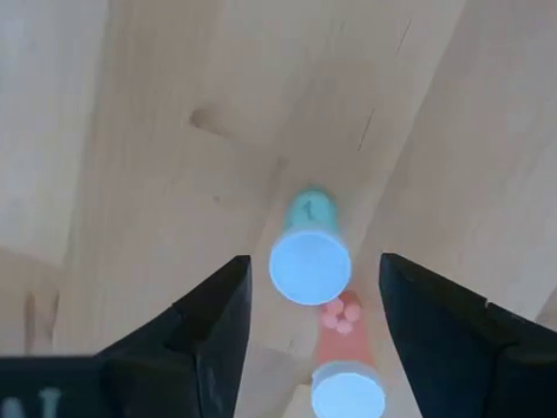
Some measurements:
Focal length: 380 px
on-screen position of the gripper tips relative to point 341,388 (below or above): Above.
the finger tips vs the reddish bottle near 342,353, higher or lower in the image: Higher.
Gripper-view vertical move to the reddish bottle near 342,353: Down.
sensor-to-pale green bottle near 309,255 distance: 0.123 m.
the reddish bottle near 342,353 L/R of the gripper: Right.
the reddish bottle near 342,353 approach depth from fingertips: 0.029 m.
